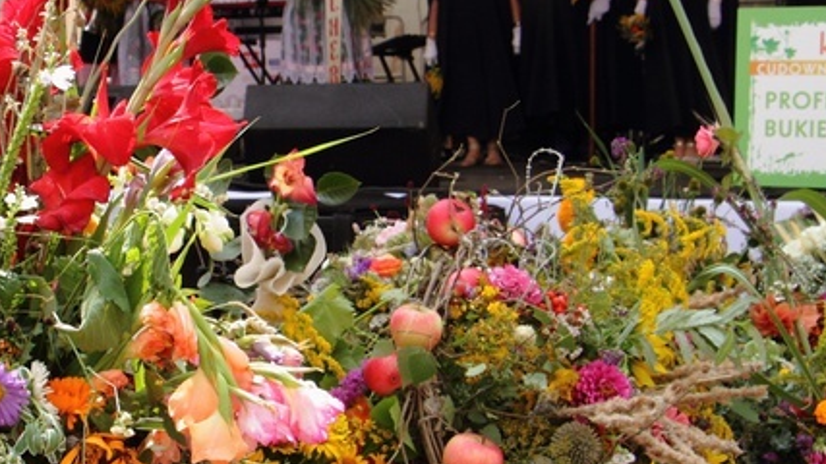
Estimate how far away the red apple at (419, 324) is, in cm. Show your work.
Opposite edges: (388, 327), (444, 327)
Actual size ≈ 5.7 cm
Apparent size = 444 − 388 = 56 px
Focal length ≈ 1560 px
Distance = focal length × actual size ÷ apparent size = 1560 × 5.7 ÷ 56 = 158.8 cm
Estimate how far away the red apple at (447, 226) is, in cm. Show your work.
Opposite edges: (424, 222), (476, 222)
Actual size ≈ 5.5 cm
Apparent size = 476 − 424 = 52 px
Distance = focal length × actual size ÷ apparent size = 1560 × 5.5 ÷ 52 = 165.0 cm
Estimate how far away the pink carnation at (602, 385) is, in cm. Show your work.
Opposite edges: (573, 387), (633, 387)
Actual size ≈ 6.6 cm
Apparent size = 633 − 573 = 60 px
Distance = focal length × actual size ÷ apparent size = 1560 × 6.6 ÷ 60 = 171.6 cm
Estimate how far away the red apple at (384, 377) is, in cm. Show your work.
Opposite edges: (382, 355), (382, 396)
Actual size ≈ 4.2 cm
Apparent size = 396 − 355 = 41 px
Distance = focal length × actual size ÷ apparent size = 1560 × 4.2 ÷ 41 = 159.8 cm
